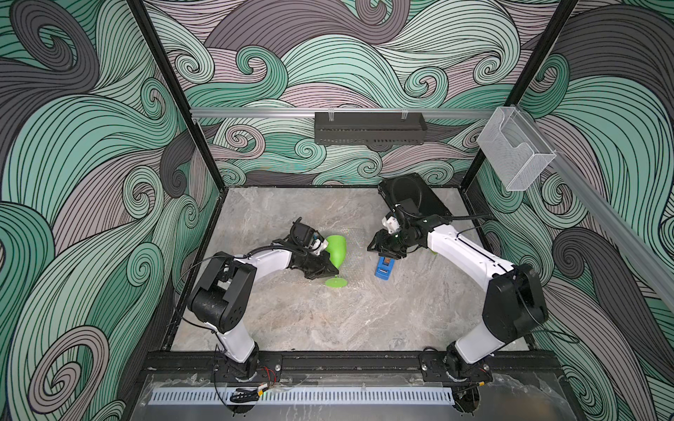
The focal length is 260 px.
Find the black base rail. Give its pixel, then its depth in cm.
(160, 362), 76.4 cm
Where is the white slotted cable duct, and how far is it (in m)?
(407, 395), 0.710 m
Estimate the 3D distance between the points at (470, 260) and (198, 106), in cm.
103.3
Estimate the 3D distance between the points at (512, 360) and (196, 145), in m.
1.358
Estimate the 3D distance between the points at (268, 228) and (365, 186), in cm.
51.5
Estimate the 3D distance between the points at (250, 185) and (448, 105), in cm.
94.6
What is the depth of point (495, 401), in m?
0.698
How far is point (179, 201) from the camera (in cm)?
94.7
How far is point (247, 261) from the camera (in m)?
0.536
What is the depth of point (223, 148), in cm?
111.7
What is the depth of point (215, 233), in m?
1.073
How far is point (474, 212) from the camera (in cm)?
120.3
